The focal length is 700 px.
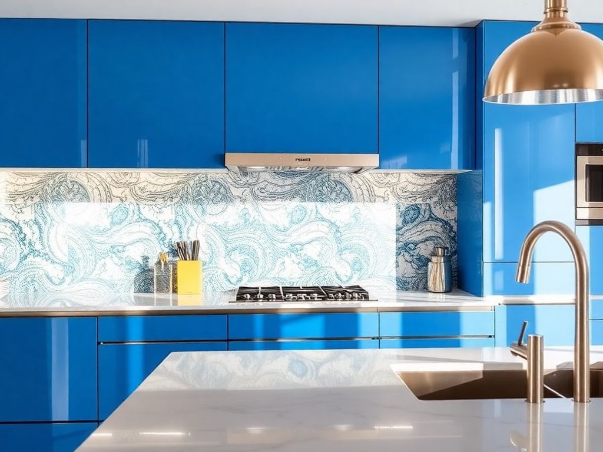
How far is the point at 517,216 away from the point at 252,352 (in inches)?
77.2

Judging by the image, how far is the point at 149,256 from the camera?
3907 mm

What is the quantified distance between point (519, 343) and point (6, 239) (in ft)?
10.1

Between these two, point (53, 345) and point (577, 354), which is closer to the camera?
point (577, 354)

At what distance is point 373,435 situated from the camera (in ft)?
4.19

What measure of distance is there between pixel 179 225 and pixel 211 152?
57 centimetres

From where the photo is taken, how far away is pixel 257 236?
3.97m

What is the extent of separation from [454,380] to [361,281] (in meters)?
2.16

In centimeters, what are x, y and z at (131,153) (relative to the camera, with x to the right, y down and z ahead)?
(-86, -37, 352)

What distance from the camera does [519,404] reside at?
1.47 metres

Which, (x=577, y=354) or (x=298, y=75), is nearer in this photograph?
(x=577, y=354)

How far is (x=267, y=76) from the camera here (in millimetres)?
3586

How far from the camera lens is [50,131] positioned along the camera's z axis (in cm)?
348

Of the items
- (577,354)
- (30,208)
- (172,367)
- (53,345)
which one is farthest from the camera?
(30,208)

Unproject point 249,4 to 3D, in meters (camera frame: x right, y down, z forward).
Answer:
(-0.25, -1.05, 3.30)

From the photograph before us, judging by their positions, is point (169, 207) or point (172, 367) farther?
point (169, 207)

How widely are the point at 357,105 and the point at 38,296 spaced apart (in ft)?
6.41

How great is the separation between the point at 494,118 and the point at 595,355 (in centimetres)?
179

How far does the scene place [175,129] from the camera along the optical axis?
3.54 m

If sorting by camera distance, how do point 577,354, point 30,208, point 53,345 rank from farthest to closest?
point 30,208, point 53,345, point 577,354

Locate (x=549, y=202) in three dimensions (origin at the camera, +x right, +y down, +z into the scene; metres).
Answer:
(1.26, -0.12, 3.54)

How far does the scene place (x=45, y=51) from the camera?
3.47 meters

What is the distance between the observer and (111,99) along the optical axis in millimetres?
3511
